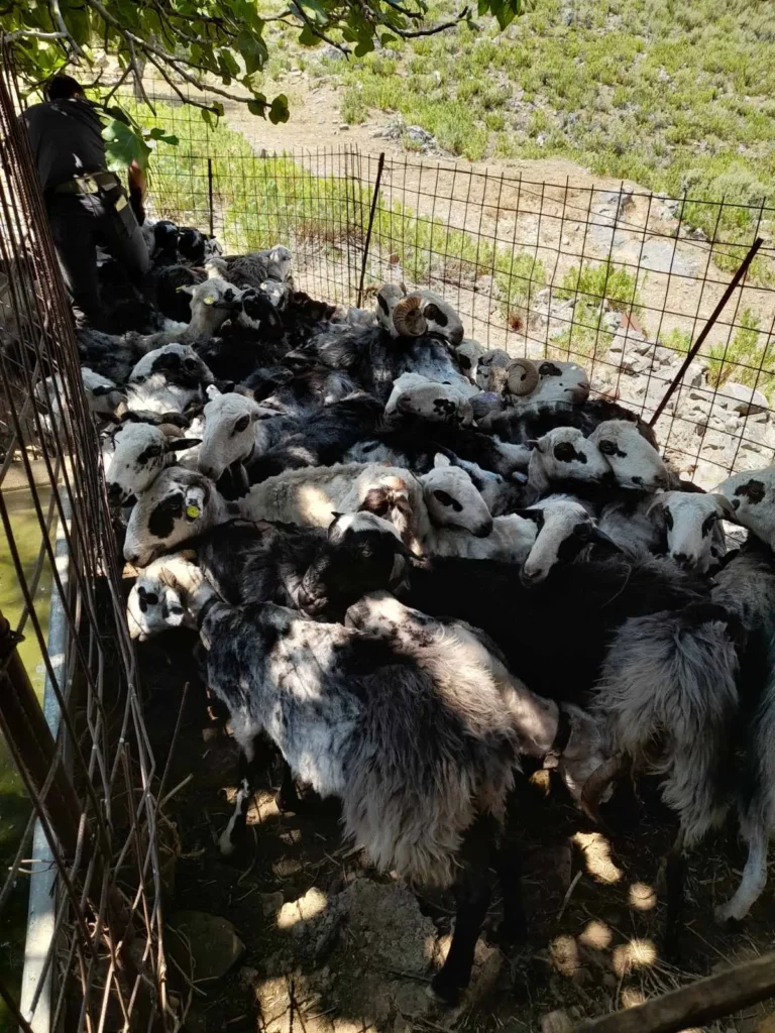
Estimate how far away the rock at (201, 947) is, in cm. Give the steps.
Opposite edges: (168, 945), (243, 945)
Real span ≈ 28.7 cm
Span in the image = 243 - 168 = 75 px
Focal length ≈ 750 px
Depth = focal length × real span / span in the image = 750 × 28.7 / 75 = 287.0 cm
